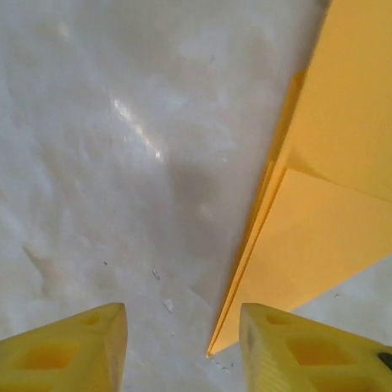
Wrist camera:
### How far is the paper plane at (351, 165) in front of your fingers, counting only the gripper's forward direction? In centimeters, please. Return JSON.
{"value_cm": 8}

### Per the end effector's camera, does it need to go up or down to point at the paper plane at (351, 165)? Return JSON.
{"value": "up"}

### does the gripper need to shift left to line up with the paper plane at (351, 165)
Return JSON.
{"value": false}

